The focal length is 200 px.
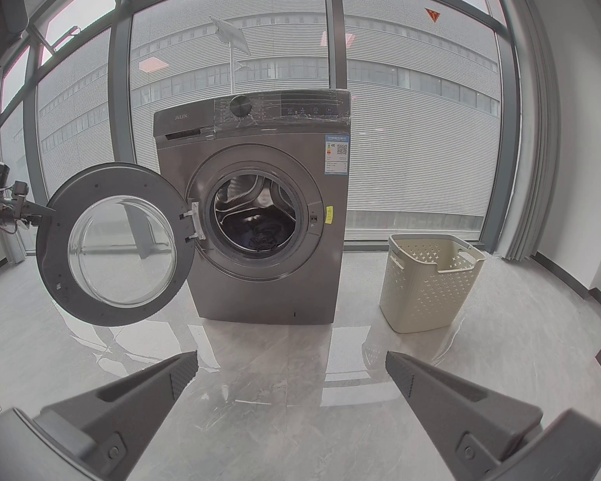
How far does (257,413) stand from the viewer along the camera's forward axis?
1.530 feet

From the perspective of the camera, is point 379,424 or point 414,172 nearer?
point 379,424

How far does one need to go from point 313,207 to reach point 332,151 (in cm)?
17.5

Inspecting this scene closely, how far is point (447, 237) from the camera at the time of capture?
847mm

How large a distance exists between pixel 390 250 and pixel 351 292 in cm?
34.2

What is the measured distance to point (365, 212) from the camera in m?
1.415

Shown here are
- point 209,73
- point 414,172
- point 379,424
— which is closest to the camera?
point 379,424

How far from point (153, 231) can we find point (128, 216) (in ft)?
0.271

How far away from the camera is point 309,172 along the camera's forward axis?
0.564 metres

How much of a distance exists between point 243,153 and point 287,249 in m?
0.330

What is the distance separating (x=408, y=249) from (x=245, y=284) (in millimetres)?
717

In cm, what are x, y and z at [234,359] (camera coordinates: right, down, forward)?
(-23.9, 43.4, 64.0)

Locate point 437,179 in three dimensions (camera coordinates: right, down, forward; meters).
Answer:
(1.019, -0.460, 1.325)

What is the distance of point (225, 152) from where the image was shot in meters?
0.538

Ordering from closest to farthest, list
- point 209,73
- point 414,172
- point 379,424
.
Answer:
point 379,424 → point 209,73 → point 414,172

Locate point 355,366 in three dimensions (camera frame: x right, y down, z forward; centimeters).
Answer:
(20.1, 44.2, 62.9)

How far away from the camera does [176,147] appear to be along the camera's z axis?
519 millimetres

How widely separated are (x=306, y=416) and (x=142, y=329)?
0.794m

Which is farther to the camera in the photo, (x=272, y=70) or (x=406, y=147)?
(x=406, y=147)

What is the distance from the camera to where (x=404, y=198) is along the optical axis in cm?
138.3

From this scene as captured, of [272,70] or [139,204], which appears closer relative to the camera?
[139,204]

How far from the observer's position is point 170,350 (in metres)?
0.636

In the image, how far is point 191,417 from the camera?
420 mm
